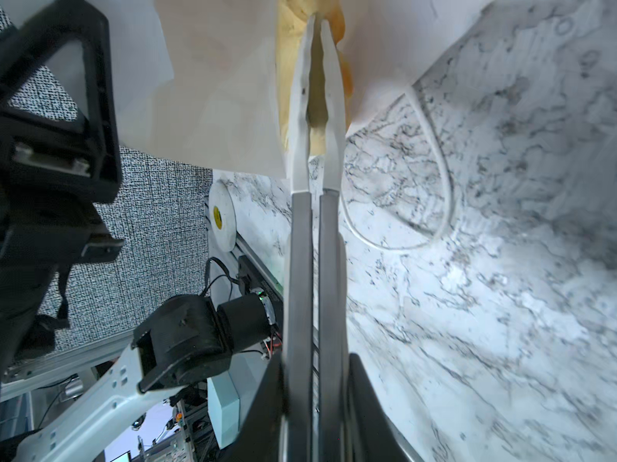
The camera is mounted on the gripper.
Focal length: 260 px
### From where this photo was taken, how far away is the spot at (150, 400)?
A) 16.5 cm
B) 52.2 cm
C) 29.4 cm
C

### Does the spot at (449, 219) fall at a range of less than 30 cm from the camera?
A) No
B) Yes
B

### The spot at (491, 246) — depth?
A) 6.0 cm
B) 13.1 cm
B

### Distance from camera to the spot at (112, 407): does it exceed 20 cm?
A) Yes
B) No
A

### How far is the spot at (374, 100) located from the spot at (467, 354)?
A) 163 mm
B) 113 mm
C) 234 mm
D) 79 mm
A

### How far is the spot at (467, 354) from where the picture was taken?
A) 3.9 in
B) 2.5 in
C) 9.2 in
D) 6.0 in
D

